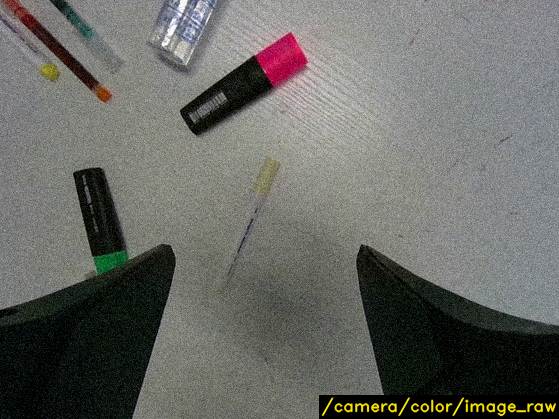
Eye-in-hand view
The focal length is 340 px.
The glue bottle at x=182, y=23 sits 19.5 cm from the gripper's fingertips.
